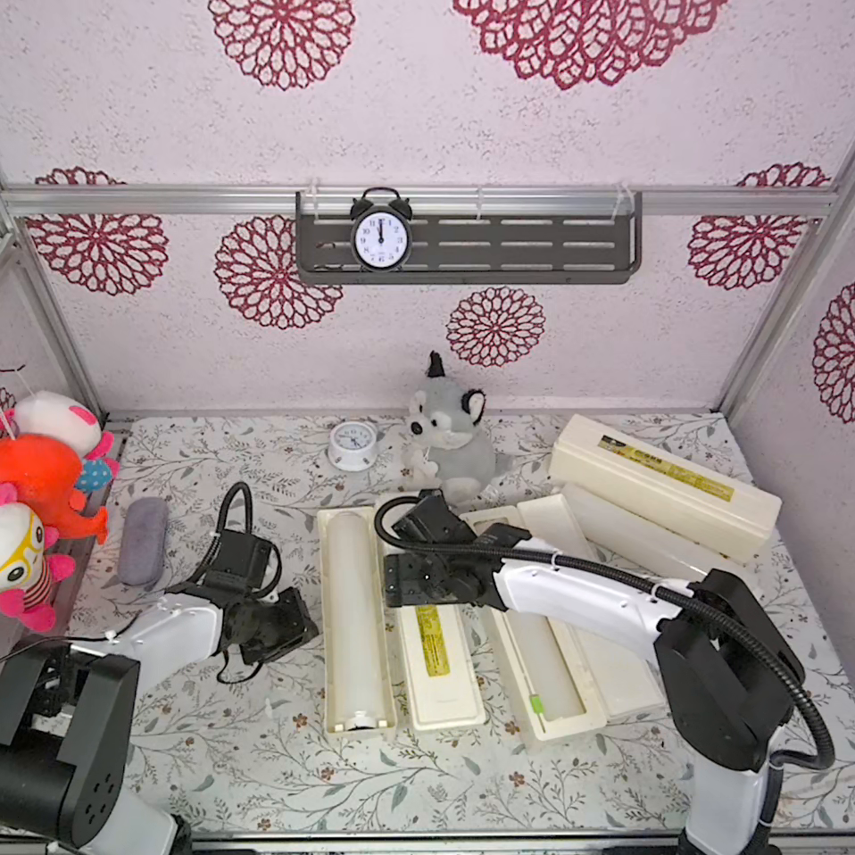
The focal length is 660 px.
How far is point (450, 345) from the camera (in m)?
1.18
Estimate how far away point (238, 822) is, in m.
0.80
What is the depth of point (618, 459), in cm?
105.9
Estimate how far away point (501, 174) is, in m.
0.94
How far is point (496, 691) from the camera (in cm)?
90.4
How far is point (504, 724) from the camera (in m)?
0.88
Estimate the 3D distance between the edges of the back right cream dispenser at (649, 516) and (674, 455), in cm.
10.5
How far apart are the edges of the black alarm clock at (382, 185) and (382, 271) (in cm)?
12.3
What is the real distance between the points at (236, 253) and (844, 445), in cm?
96.0
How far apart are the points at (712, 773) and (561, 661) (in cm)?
28.7
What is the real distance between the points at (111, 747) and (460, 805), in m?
0.50
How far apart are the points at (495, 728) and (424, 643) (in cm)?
15.5
